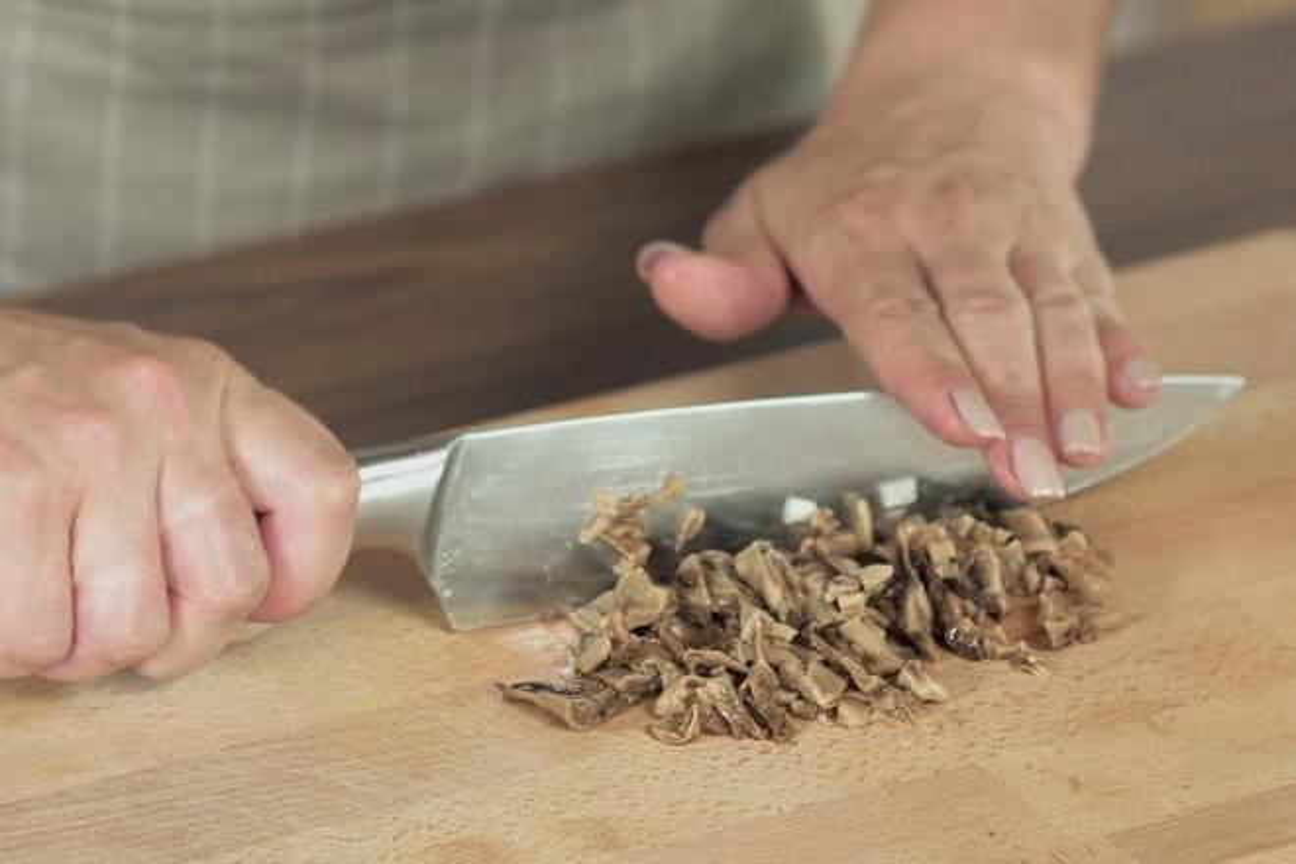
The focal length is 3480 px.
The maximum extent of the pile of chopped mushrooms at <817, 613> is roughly 15.0 centimetres.
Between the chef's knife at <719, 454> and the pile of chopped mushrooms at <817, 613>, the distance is 5.9 centimetres.
